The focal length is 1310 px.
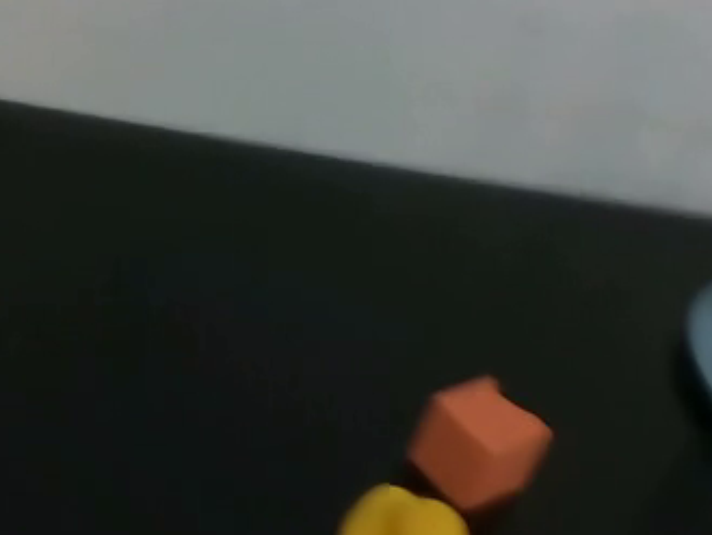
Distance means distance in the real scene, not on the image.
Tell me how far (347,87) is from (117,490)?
0.342 metres

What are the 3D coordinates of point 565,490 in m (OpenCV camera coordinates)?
(0.098, 0.104, 0.617)

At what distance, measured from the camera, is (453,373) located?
0.668 meters

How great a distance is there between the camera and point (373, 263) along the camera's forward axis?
0.732 metres

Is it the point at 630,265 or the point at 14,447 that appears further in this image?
the point at 630,265

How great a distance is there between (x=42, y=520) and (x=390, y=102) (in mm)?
385

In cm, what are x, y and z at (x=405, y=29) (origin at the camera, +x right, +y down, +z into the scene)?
(2.8, -13.8, 77.6)

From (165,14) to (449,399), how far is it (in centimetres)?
30.2

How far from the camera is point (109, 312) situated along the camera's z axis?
62.9 centimetres

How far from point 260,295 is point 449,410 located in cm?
13.8

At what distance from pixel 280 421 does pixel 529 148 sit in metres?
0.310

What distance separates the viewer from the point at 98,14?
29.50 inches

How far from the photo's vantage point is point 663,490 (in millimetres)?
639

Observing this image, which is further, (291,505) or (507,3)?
(507,3)

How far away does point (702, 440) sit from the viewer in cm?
68.2

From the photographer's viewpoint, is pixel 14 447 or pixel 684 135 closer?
pixel 14 447

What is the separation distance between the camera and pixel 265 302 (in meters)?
0.672

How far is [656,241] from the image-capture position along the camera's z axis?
0.848 metres

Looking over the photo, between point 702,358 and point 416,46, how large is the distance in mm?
241

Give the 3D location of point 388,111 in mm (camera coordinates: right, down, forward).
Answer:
(19, -94, 807)

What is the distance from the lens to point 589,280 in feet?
2.572
